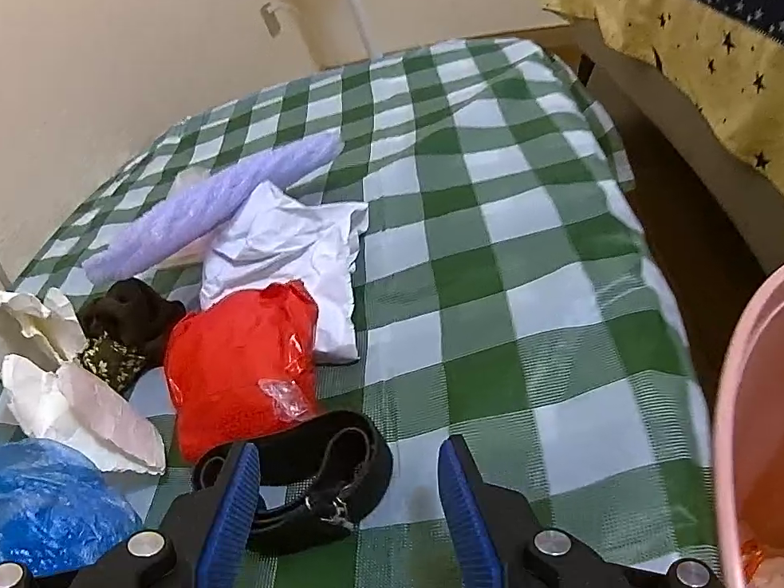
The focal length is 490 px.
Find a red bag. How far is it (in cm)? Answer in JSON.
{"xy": [238, 361], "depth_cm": 16.9}
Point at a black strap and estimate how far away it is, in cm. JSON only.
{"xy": [340, 451], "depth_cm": 13.9}
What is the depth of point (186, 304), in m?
0.260
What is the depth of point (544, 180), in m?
0.219
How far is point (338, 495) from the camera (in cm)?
13.1
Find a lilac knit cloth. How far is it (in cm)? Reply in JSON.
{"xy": [189, 214], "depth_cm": 21.7}
